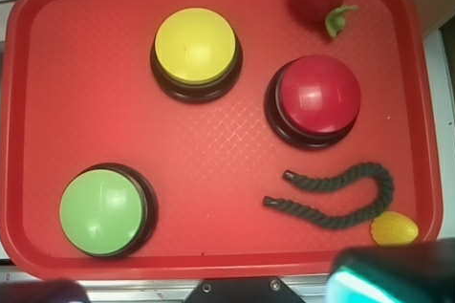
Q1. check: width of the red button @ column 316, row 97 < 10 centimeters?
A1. yes

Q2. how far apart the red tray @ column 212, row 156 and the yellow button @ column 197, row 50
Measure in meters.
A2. 0.093 meters

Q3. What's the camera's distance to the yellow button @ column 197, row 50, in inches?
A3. 10.6 inches

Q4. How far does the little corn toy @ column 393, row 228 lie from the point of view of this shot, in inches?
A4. 10.6 inches

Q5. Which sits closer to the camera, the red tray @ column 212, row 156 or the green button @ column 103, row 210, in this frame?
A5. the green button

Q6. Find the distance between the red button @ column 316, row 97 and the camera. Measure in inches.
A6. 10.2 inches

